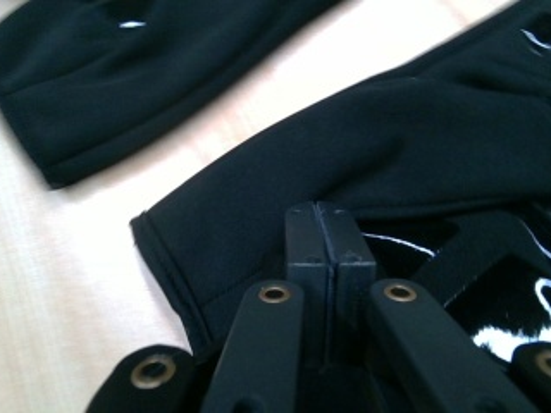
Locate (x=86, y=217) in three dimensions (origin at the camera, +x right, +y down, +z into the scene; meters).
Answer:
(-0.068, 0.004, 0.136)

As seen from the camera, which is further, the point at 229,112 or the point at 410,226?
the point at 229,112

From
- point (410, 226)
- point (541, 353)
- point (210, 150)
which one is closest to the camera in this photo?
point (541, 353)

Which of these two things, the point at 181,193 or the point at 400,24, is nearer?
the point at 181,193

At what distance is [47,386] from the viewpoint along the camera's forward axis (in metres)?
0.118

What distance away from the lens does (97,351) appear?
11.9 cm

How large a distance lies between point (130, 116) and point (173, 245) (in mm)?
62

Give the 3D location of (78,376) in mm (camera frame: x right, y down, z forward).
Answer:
(-61, 53, 117)

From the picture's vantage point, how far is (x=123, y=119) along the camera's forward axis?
14.1 centimetres

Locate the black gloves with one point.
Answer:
(451, 162)

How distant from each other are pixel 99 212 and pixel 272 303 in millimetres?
96

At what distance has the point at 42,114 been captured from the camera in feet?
0.471

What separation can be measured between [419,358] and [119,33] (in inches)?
6.43

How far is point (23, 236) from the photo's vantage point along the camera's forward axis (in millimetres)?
137

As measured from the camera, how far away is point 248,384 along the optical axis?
0.160 ft

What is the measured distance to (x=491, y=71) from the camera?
12.6 centimetres

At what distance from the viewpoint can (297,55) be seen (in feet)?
0.483

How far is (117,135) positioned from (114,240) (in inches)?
1.56
